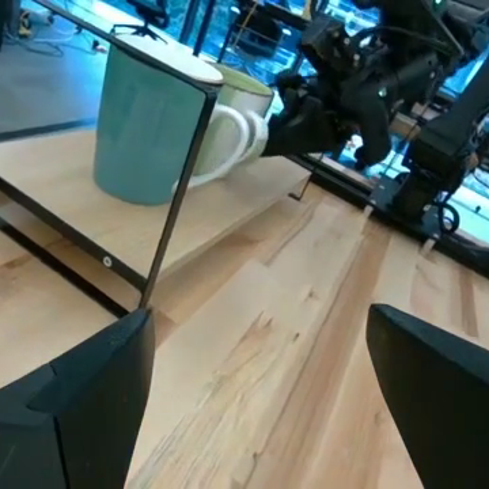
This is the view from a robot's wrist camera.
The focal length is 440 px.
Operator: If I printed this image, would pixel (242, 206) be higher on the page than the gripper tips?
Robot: yes
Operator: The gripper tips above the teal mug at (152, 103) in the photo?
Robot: no
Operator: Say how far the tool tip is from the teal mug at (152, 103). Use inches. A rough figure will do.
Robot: approx 10 inches
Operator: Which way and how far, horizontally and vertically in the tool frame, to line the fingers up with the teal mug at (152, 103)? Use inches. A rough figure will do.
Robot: 2 inches to the left; 2 inches up
